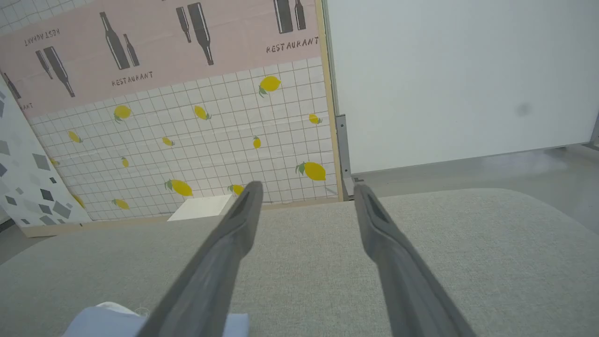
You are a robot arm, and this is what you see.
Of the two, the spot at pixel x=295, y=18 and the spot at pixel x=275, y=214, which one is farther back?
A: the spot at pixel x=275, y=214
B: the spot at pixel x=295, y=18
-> B
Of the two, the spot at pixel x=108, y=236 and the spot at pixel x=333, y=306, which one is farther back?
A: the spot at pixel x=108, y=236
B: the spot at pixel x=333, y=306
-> A
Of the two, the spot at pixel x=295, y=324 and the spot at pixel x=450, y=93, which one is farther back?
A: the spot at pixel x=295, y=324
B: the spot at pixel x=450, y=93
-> B
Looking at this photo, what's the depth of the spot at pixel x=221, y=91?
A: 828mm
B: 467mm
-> A
